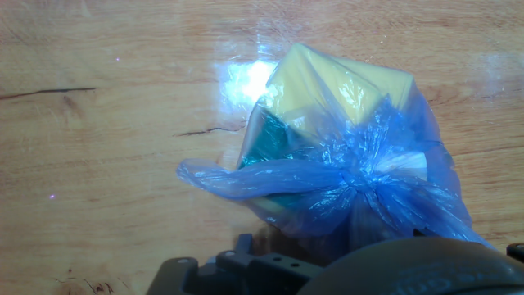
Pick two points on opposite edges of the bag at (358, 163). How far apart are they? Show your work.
Actual size ≈ 20.0 cm
Edges: (308, 251), (410, 74)
Size in pixels = √((410 − 308)² + (251 − 74)²) = 204 px
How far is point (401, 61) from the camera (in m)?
0.425
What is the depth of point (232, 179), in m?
0.263
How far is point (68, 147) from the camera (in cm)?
42.9
